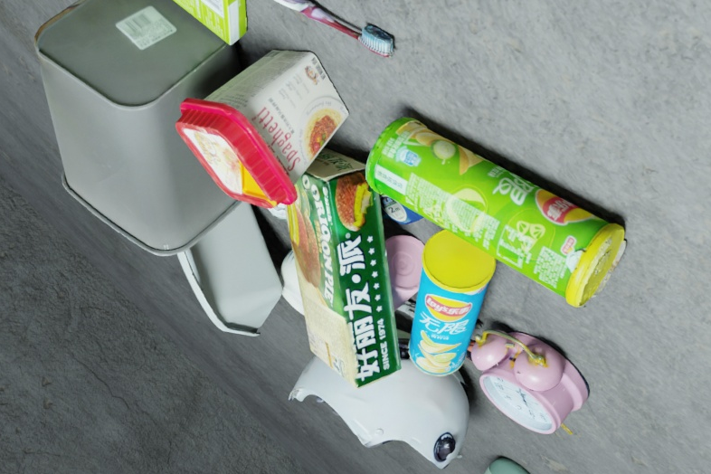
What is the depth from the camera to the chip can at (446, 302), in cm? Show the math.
Edges: (466, 241), (422, 371)
Real span across the line of sight ≈ 14.6 cm
Span in the image = √((466 - 422)² + (371 - 241)²) = 137 px
Focal length ≈ 830 px
Distance from the camera = focal length × real span / span in the image = 830 × 14.6 / 137 = 88.5 cm
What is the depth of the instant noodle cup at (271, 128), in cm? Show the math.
Edges: (205, 170), (339, 94)
Real span across the line of sight ≈ 14.5 cm
Span in the image = √((339 - 205)² + (170 - 94)²) = 154 px
Distance from the camera = focal length × real span / span in the image = 830 × 14.5 / 154 = 78.1 cm
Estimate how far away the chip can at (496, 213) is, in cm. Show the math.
Edges: (371, 149), (610, 272)
Real span across the line of sight ≈ 22.1 cm
Span in the image = √((610 - 371)² + (272 - 149)²) = 269 px
Distance from the camera = focal length × real span / span in the image = 830 × 22.1 / 269 = 68.2 cm
